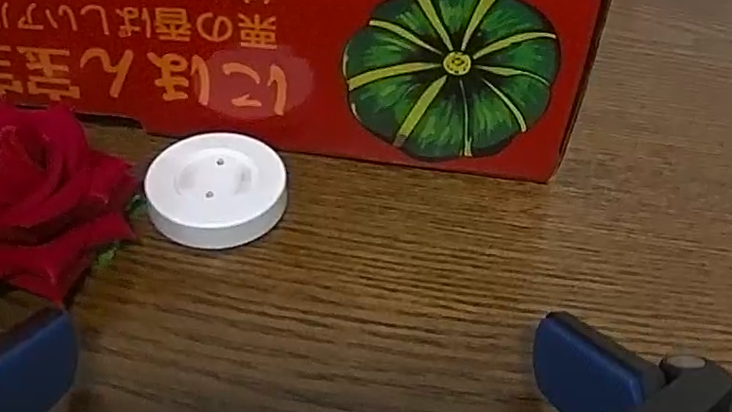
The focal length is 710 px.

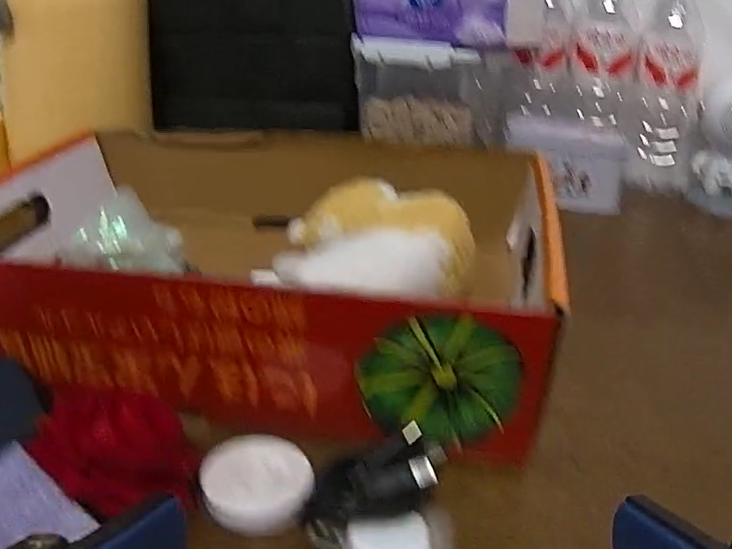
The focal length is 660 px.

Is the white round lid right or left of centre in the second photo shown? left
